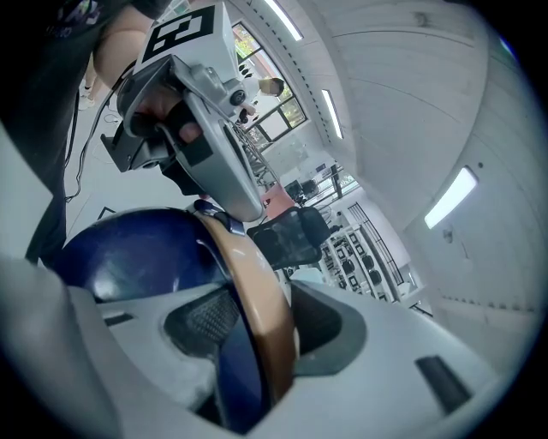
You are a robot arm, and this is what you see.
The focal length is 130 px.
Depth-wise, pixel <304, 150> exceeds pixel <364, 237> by 1.59 metres.
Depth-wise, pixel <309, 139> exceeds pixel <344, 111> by 1.96 metres.
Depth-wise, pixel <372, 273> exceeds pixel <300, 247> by 1.06 metres.
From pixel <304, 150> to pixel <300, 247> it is 4.29 metres.
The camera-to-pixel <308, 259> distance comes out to 0.92 metres.
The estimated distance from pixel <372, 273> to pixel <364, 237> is 0.90 metres.
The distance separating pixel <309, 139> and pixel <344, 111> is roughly 2.04 metres.
